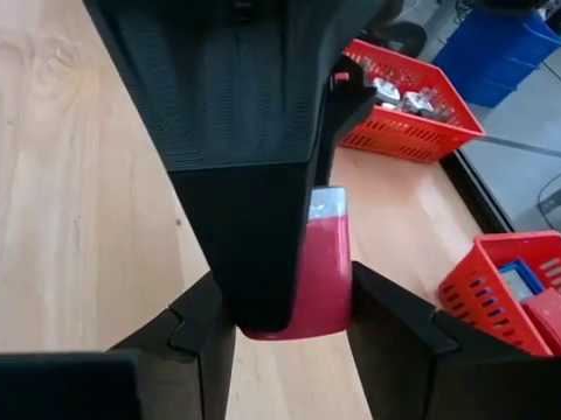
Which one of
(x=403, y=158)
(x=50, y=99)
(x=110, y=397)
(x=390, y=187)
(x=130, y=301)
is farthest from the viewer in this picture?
(x=403, y=158)

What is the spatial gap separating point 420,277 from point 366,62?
9.12 inches

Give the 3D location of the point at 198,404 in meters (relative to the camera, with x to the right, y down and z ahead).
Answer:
(-0.013, 0.031, 0.059)

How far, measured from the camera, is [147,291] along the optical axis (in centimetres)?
20.6

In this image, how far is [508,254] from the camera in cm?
30.8

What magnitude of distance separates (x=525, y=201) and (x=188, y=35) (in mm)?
2644

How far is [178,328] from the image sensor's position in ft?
0.214

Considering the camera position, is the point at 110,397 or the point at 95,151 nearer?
the point at 110,397

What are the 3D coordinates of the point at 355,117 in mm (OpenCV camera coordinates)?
(29, -36, 152)

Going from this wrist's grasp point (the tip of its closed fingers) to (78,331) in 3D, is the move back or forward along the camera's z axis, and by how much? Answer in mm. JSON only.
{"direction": "forward", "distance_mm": 70}

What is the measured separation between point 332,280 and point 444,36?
11.557 feet

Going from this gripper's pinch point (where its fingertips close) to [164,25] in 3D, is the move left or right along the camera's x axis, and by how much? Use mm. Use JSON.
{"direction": "left", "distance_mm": 21}

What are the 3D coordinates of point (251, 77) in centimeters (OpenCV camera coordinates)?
(-0.5, -2.3, 6.6)

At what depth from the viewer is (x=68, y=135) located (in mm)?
244

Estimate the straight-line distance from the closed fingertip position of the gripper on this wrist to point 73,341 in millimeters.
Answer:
130

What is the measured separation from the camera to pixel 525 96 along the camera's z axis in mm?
3461

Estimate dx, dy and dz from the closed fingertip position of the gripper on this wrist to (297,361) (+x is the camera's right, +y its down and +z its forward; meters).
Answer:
(0.007, 0.069, 0.112)

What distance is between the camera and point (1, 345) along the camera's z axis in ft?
0.530

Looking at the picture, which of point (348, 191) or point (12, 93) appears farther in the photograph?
point (348, 191)

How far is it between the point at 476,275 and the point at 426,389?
234mm

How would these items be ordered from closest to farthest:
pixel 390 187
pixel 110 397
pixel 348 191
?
pixel 110 397 < pixel 348 191 < pixel 390 187

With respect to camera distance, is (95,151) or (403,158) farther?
(403,158)

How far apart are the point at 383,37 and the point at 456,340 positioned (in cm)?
53.3

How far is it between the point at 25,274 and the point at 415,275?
26.8cm

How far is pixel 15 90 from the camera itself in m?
0.246

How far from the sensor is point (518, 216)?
2154mm

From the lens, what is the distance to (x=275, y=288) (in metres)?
0.081
